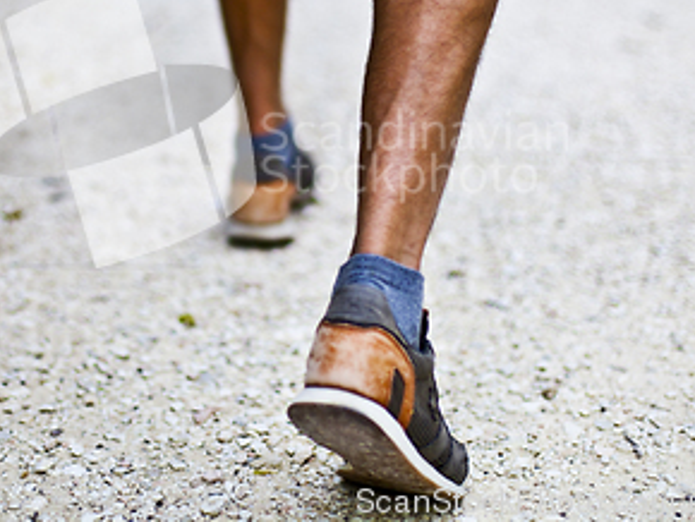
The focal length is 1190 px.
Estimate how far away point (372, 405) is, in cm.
79.9
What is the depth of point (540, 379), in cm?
111.2
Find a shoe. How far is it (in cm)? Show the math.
Pixel: (377, 401)
Opposite edges: (331, 300), (432, 494)
Size in pixels = √((432 - 331)² + (494 - 300)²) = 219 px
Actual size ≈ 15.0 cm
Depth = focal length · actual size / size in pixels = 1190 · 15.0 / 219 = 81.5 cm
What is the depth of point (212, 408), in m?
1.070
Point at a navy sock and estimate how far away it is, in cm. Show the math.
Pixel: (391, 286)
Opposite edges: (351, 257), (420, 317)
Size in pixels = √((420 - 351)² + (317 - 257)²) = 91 px
Actual size ≈ 6.6 cm
Depth = focal length · actual size / size in pixels = 1190 · 6.6 / 91 = 86.3 cm
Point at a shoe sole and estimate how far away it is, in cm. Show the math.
Pixel: (367, 441)
Opposite edges: (298, 396), (461, 494)
Size in pixels = √((461 - 298)² + (494 - 396)²) = 190 px
Actual size ≈ 12.9 cm
Depth = focal length · actual size / size in pixels = 1190 · 12.9 / 190 = 80.8 cm
